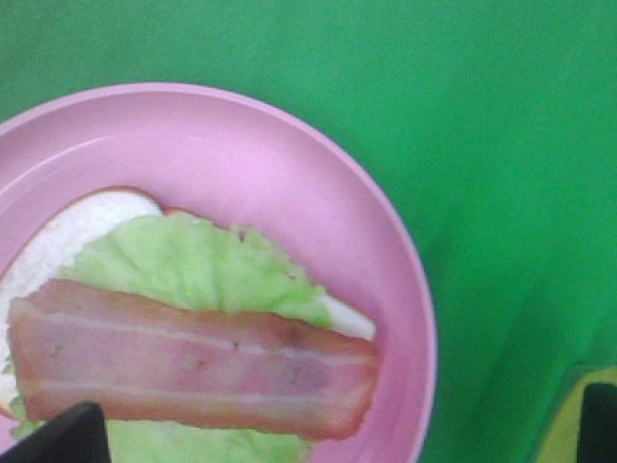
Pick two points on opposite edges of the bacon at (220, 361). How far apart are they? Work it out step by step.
Physical size ≈ 13.5 cm
Edges: (10, 347), (377, 373)
Apparent size = √((377 - 10)² + (373 - 347)²) = 368 px
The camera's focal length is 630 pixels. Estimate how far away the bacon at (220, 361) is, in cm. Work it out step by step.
Distance = focal length · physical size / apparent size = 630 · 13.5 / 368 = 23.1 cm
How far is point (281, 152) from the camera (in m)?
0.261
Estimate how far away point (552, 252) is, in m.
0.319
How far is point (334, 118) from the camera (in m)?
0.287
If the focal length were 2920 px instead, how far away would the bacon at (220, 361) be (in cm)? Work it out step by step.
Distance = focal length · physical size / apparent size = 2920 · 13.5 / 368 = 107.1 cm
